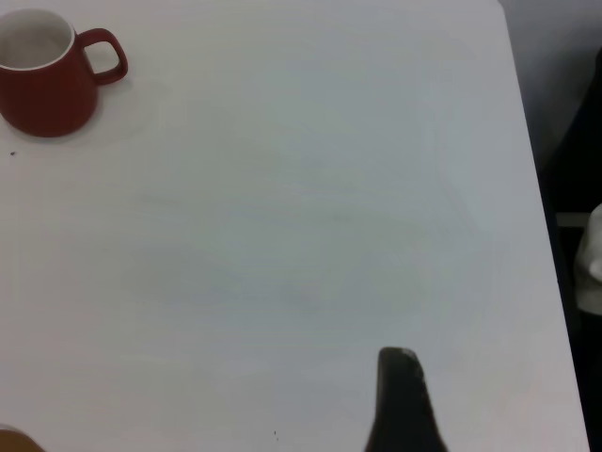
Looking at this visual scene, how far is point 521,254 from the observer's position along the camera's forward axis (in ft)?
1.748

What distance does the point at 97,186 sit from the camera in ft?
1.748

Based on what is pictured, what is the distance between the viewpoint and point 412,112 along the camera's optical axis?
607 mm

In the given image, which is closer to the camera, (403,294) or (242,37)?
(403,294)

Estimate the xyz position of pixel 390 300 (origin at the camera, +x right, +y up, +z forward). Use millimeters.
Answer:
(83, -61, 500)

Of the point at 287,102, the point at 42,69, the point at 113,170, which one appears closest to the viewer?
the point at 42,69

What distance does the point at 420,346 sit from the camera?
1.581 feet

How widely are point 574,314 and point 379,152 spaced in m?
0.344

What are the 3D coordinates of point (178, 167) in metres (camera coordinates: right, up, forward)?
(-0.113, 0.061, 0.550)

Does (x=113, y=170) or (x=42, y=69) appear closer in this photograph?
(x=42, y=69)

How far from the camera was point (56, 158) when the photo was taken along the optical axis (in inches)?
21.42

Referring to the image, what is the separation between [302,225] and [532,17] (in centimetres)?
49.6

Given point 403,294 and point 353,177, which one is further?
point 353,177

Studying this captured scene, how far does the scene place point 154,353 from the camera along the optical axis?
46.2cm

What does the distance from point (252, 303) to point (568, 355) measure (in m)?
0.271

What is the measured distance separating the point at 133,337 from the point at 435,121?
36.9 cm

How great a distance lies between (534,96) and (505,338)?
55.2 cm

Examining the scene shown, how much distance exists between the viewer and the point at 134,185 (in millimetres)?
537

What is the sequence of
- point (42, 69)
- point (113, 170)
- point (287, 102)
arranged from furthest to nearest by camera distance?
1. point (287, 102)
2. point (113, 170)
3. point (42, 69)

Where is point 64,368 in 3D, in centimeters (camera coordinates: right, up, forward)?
(-18.1, -10.8, 45.1)

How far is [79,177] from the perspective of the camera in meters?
0.536

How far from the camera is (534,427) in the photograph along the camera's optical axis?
1.500 ft

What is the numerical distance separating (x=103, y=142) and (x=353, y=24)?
0.314m
